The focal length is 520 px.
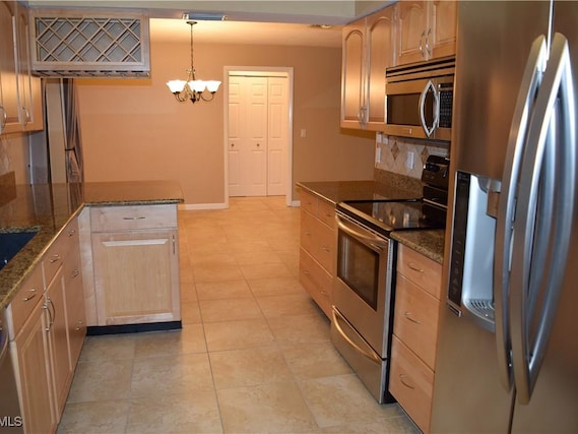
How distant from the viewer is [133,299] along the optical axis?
332cm

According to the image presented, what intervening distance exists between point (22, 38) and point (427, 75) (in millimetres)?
2280

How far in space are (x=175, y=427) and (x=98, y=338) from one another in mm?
1180

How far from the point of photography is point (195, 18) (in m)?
3.40

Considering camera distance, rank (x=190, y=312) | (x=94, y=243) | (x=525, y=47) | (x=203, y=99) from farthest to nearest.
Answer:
1. (x=203, y=99)
2. (x=190, y=312)
3. (x=94, y=243)
4. (x=525, y=47)

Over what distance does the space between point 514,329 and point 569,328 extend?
0.13 m

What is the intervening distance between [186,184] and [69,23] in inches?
174

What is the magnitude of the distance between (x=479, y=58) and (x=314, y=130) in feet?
21.7

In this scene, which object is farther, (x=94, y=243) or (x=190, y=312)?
(x=190, y=312)

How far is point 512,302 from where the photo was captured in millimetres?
1265

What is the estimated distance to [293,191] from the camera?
7.99m

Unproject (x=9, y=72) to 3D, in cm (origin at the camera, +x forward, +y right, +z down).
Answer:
(262, -143, -74)

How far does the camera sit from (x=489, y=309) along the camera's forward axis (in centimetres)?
154

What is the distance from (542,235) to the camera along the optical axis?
3.92ft

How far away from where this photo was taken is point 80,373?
2.87 m

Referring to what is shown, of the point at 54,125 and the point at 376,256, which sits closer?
the point at 376,256

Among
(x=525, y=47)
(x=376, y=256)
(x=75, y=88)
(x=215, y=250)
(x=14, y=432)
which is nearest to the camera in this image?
(x=525, y=47)

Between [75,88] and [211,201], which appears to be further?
[211,201]

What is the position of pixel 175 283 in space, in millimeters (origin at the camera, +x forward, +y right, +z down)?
(3351, -740, 429)

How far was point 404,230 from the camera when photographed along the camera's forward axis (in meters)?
2.38

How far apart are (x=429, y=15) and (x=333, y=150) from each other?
5.48 metres

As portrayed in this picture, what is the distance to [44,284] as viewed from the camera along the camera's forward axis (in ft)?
6.83

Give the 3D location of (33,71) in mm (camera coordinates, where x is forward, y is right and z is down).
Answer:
(3172, -1585, -900)
